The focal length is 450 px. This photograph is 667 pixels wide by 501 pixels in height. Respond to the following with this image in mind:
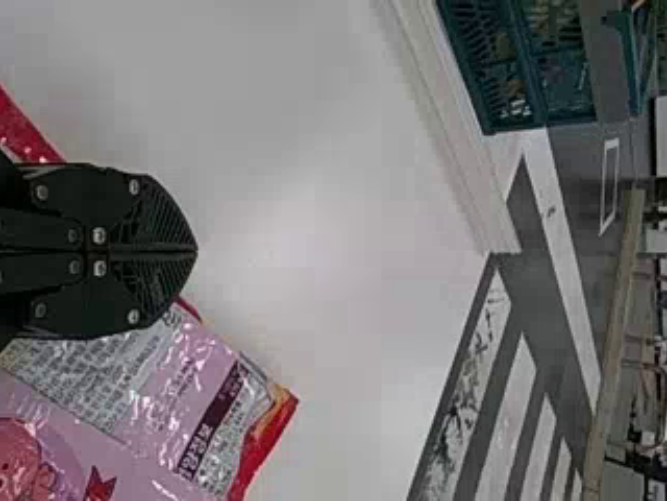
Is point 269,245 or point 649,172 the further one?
point 649,172

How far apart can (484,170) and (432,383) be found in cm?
22.8

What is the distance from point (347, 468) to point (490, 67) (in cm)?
41.5

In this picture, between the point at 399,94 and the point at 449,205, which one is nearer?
the point at 399,94

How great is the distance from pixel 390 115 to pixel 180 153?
21.2 cm

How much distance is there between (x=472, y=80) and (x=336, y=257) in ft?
0.921

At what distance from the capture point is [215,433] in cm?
25.6

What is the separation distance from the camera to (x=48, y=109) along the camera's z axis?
191 millimetres

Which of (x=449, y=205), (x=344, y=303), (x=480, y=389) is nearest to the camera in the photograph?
(x=344, y=303)

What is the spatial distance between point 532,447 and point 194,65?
156.55 inches

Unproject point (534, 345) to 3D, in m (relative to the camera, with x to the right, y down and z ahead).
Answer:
(1.511, 0.714, 3.404)

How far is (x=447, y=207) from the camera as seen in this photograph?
19.01 inches

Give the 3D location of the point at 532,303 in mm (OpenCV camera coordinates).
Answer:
(1460, 391, 3324)

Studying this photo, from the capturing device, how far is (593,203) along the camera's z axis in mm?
4899

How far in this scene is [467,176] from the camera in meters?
0.484

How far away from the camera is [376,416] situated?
39.2cm

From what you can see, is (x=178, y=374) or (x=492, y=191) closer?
(x=178, y=374)

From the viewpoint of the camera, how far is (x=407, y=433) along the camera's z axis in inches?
17.13

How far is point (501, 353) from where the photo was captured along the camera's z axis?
2.839 metres

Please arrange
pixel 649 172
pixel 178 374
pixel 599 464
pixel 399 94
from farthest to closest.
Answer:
pixel 649 172 → pixel 599 464 → pixel 399 94 → pixel 178 374

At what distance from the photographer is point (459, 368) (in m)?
2.355

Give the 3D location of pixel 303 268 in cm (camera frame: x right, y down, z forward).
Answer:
(-2.1, 1.2, 31.6)

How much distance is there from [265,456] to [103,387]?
122 millimetres
